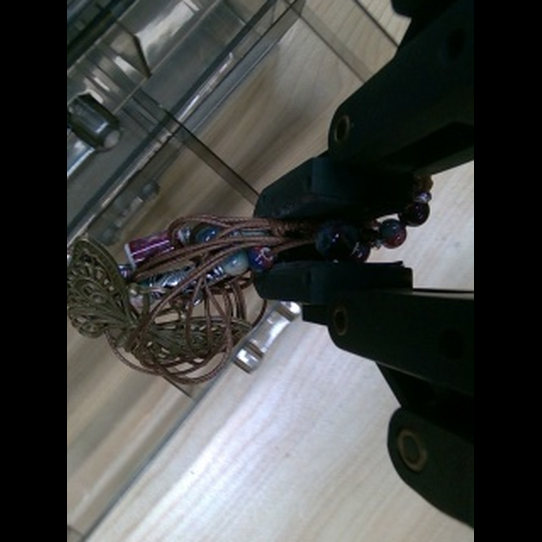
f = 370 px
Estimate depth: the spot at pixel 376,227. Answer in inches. 3.6 inches
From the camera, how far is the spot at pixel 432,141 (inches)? 2.5 inches
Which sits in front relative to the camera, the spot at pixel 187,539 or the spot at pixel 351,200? The spot at pixel 351,200
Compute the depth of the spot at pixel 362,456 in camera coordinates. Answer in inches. 7.5 inches
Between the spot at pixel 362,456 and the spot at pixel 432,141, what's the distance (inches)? 6.9 inches
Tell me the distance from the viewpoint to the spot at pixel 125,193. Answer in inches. 6.9 inches
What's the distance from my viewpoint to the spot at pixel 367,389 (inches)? 7.5 inches
